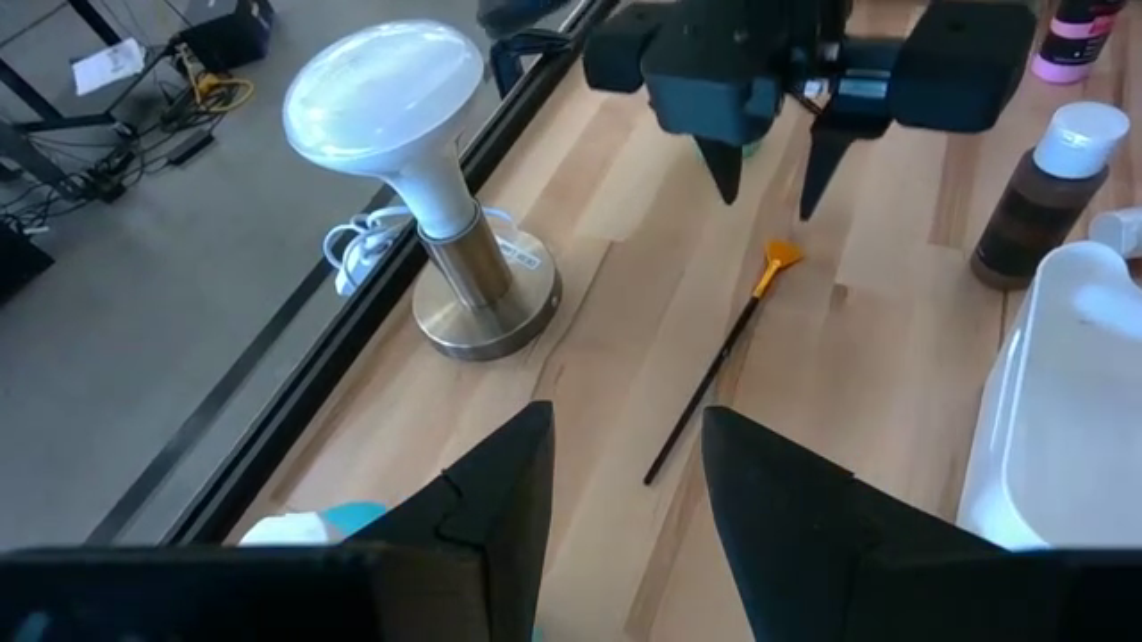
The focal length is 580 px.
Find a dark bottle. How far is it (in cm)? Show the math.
Pixel: (1060, 170)
Edge pixels: (986, 282), (1107, 105)
Size in the image = √((1107 − 986)² + (282 − 105)²) = 214 px
Actual size ≈ 9.8 cm
Distance = focal length × actual size ÷ size in the image = 580 × 9.8 ÷ 214 = 26.6 cm
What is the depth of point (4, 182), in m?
2.261
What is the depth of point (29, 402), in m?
1.651
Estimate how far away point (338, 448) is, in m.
0.348
